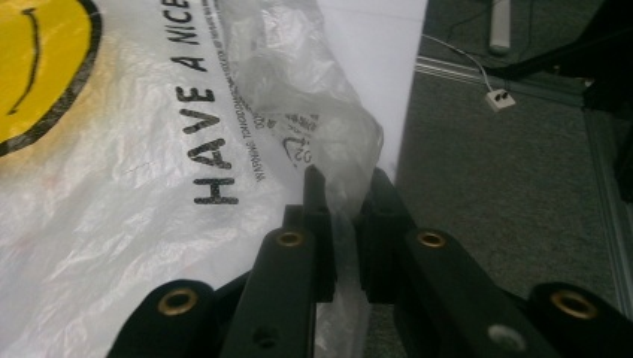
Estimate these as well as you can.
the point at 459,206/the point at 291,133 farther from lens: point at 459,206
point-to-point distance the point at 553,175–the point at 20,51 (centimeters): 111.3
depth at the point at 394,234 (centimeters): 7.7
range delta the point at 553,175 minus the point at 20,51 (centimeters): 75.3
